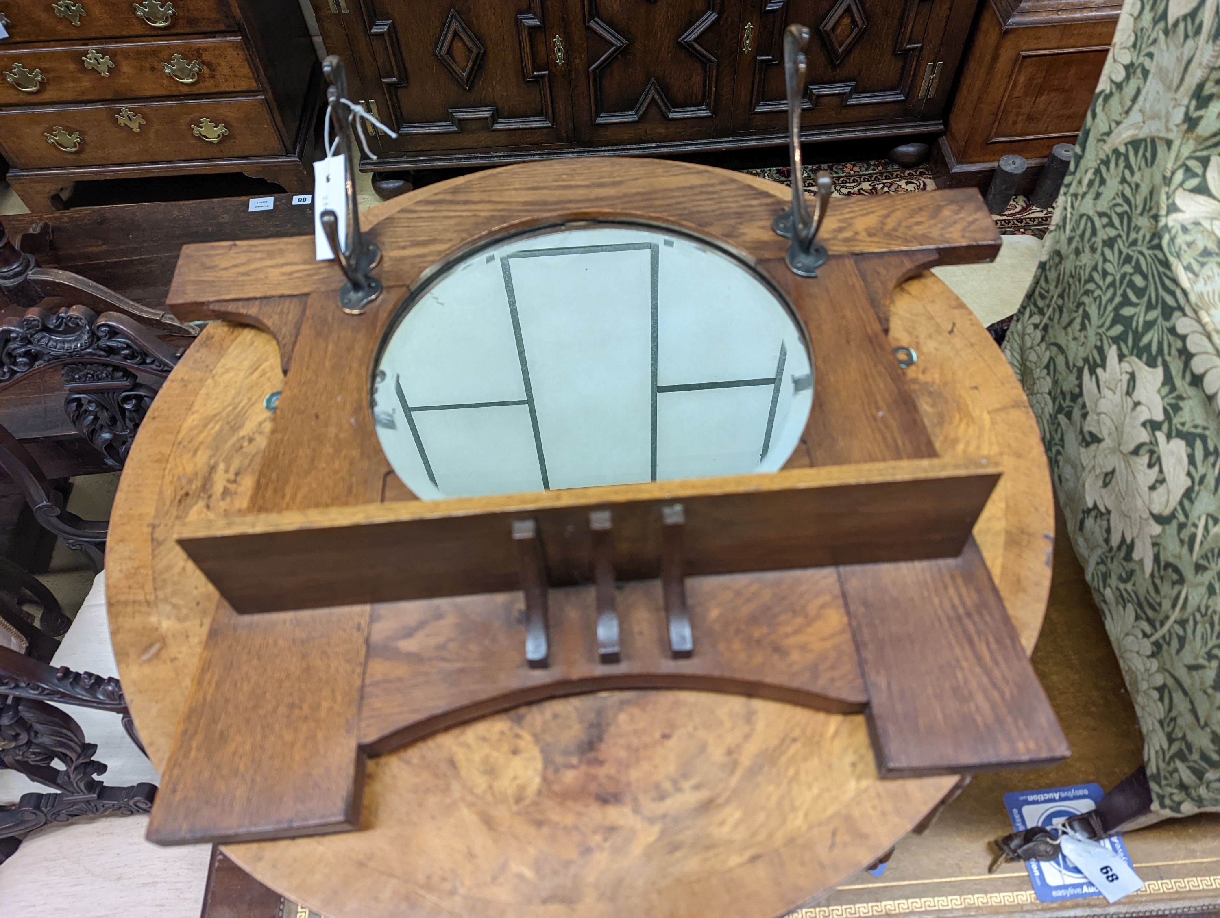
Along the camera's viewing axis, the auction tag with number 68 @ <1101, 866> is 968 millimetres out.
